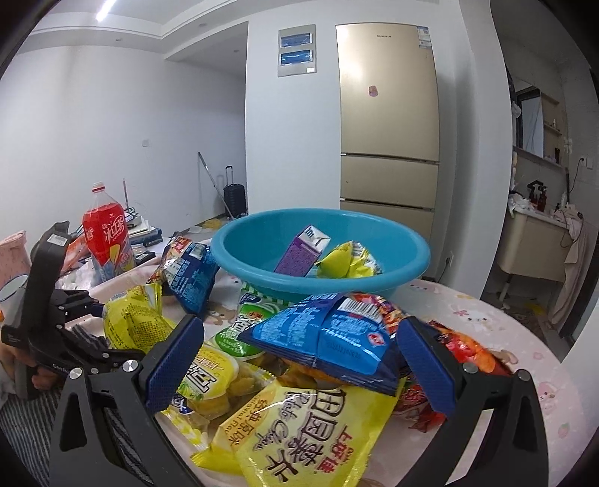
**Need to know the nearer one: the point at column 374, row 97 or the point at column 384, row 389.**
The point at column 384, row 389, I think.

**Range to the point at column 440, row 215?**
Approximately 146.2 cm.

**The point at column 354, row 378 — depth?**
I'd estimate 11.5 cm.

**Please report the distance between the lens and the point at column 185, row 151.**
Roughly 252.2 cm.

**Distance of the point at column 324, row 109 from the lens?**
Depth: 147.7 cm.

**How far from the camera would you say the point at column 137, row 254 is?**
It's roughly 48.2 cm from the lens.

